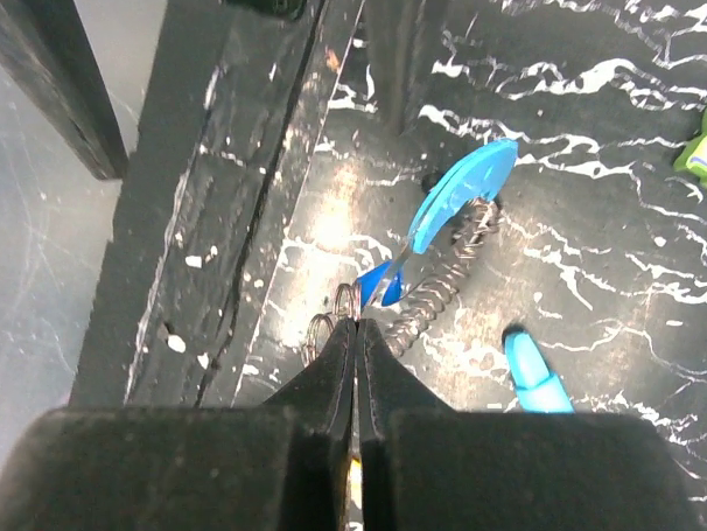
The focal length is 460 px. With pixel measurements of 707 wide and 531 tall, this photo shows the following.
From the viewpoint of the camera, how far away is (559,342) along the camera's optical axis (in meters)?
0.335

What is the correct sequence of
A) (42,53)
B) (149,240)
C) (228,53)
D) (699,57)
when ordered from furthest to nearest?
(149,240) > (228,53) > (699,57) > (42,53)

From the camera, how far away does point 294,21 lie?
349mm

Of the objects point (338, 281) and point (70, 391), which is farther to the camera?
point (70, 391)

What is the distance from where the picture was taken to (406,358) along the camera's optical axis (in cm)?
36.0

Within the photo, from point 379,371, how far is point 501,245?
0.864 feet

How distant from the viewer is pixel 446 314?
349 mm

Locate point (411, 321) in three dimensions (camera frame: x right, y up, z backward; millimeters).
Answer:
(44, -43, -347)

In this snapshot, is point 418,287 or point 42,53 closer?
point 42,53

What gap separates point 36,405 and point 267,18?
41.0cm

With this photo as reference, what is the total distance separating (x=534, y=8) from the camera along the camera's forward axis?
312mm

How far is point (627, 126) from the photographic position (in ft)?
1.015

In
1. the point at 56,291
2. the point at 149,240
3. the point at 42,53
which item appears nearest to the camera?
the point at 42,53

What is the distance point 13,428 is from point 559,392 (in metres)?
0.499

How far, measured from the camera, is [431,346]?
35.5 centimetres

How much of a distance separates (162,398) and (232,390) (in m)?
0.070

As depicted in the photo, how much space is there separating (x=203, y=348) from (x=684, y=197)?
0.388m

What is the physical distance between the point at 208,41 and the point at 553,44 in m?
0.259

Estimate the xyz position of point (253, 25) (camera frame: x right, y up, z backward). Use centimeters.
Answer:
(-7.7, 18.6, -35.4)

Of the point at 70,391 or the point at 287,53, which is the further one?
the point at 70,391

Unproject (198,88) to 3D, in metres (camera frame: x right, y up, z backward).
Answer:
(-0.124, 0.142, -0.367)

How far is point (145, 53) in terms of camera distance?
14.69 inches

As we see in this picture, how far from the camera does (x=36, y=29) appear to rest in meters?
0.073
